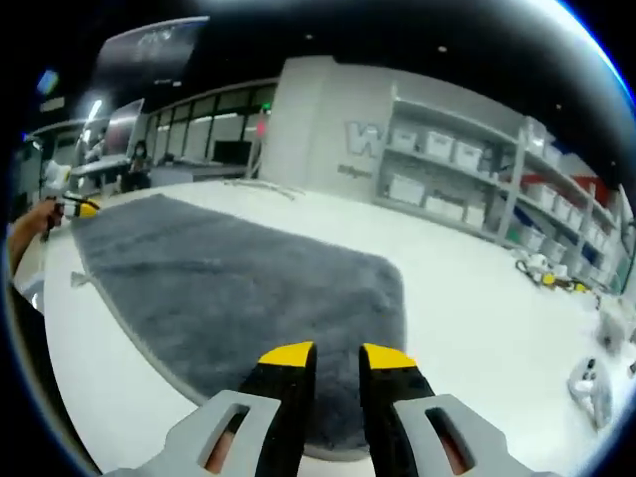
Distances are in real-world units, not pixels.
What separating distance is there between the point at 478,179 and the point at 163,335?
3.033 meters

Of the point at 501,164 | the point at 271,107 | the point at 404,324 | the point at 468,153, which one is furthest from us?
the point at 271,107

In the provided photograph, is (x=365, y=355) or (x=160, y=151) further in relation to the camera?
(x=160, y=151)

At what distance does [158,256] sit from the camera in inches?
8.88

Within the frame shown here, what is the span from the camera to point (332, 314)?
19.4cm

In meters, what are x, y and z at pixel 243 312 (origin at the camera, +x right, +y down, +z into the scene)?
(-0.067, 0.065, 0.174)

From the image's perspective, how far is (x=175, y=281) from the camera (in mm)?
190

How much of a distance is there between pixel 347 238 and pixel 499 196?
2.817 m

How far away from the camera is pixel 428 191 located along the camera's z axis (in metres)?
2.380

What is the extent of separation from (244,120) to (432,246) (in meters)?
4.170

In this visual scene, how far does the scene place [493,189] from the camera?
2.007 m

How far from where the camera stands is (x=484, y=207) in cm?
191.4

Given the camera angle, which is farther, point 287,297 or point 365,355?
point 287,297

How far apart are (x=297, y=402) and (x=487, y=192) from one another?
9.950 ft

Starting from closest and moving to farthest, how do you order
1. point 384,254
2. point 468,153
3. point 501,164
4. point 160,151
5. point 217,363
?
point 217,363
point 384,254
point 468,153
point 501,164
point 160,151

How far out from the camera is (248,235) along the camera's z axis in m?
0.358

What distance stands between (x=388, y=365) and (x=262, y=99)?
4.312 metres

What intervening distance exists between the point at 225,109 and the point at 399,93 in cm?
339.5

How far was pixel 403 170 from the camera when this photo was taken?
95.94 inches

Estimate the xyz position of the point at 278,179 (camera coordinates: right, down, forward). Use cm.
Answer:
(-55.9, -83.1, 288.4)

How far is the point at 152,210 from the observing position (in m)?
0.390

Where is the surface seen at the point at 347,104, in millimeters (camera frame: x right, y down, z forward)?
(372, -1832, 2463)

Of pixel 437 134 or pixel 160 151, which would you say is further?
pixel 160 151
